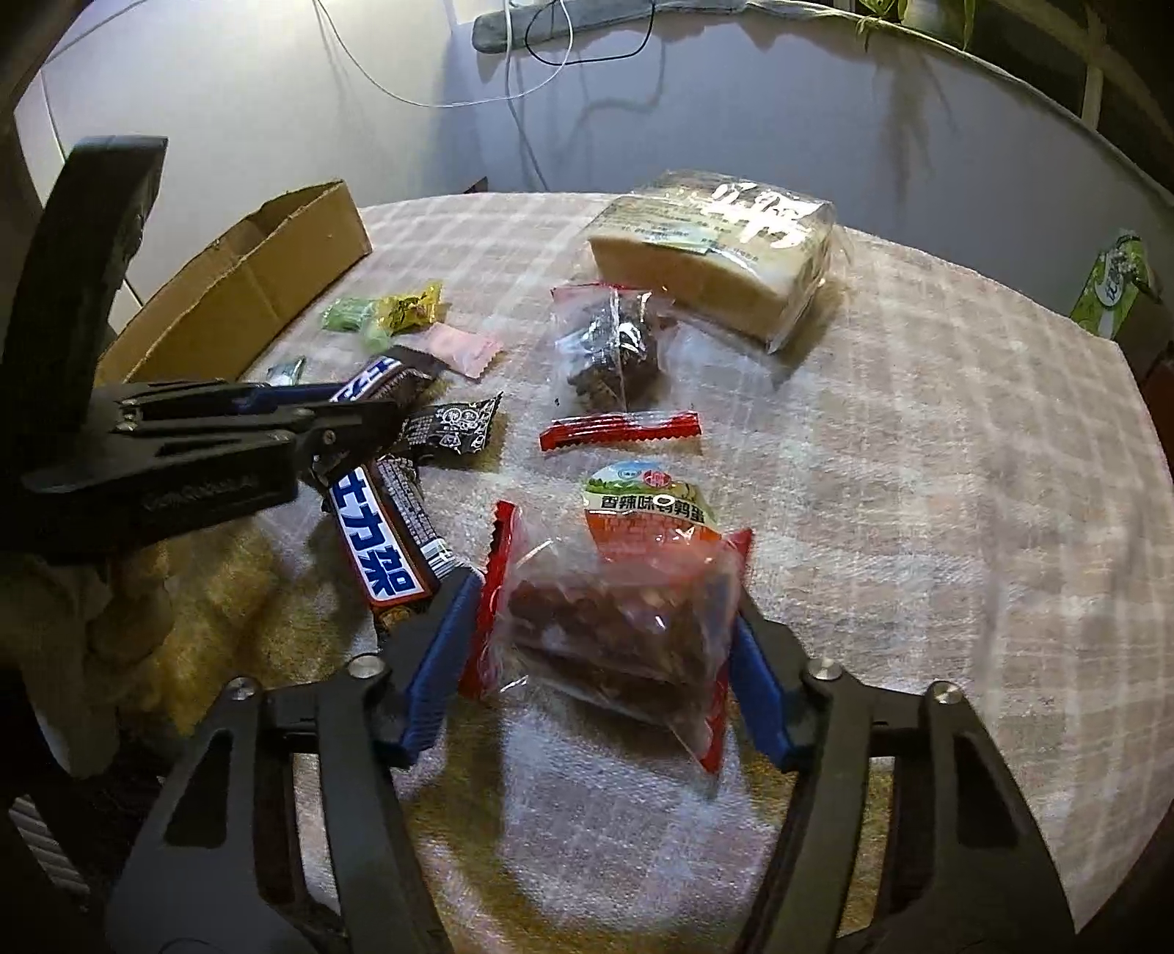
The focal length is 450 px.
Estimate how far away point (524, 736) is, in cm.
10.5
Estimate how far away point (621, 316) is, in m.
0.16
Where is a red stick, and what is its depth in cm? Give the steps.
Pixel: (621, 430)
Edge pixels: (539, 436), (700, 420)
Size in pixels = √((700 − 539)² + (436 − 420)²) = 162 px
Real size ≈ 5.6 cm
Depth = focal length × real size / size in pixels = 450 × 5.6 / 162 = 15.6 cm
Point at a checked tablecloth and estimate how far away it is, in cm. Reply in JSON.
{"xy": [918, 478], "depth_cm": 13.5}
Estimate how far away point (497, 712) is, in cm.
11.0
